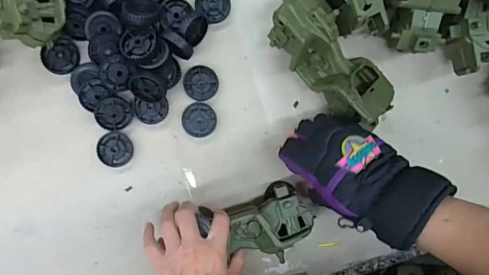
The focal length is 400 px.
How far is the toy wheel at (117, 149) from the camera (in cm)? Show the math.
Opposite edges: (95, 149), (134, 149)
Physical size ~ 4.9 cm
Size in pixels = 134 - 95 = 39 px
Depth = focal length * physical size / size in pixels = 400 * 4.9 / 39 = 50.3 cm
